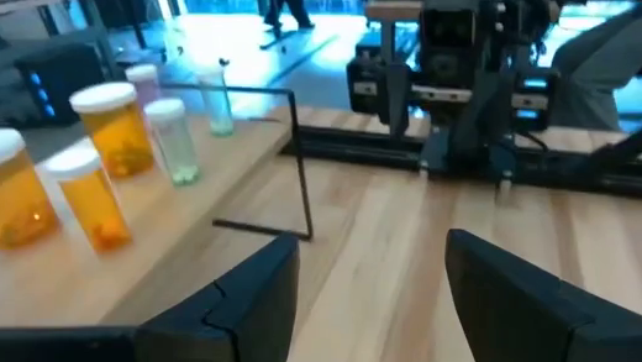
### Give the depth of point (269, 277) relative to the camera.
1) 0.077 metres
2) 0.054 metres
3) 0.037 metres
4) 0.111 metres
1

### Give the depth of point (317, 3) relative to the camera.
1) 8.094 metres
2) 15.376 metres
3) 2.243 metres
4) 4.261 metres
4

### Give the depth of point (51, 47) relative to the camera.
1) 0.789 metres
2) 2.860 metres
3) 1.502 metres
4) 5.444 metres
2

